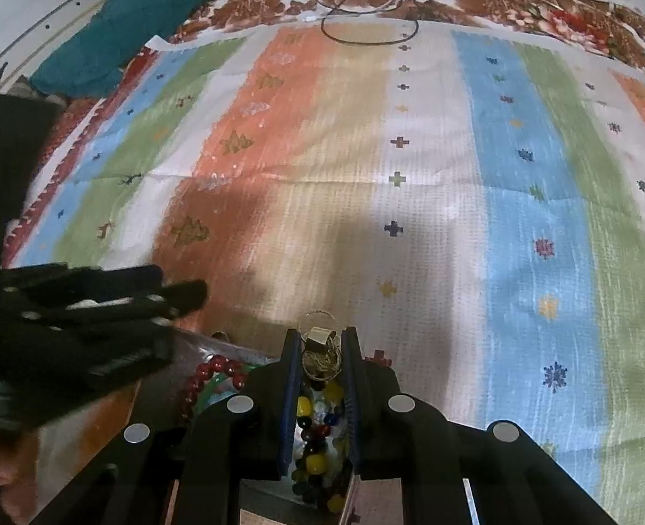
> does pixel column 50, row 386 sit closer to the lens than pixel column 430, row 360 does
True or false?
True
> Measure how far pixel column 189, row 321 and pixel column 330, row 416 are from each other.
0.140 m
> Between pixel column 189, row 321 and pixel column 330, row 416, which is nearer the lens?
Pixel column 330, row 416
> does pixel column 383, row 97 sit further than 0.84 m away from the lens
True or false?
False
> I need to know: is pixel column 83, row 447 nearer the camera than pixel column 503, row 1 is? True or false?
True
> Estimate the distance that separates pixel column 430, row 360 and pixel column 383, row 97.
0.315 m
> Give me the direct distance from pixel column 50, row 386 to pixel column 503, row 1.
0.887 m
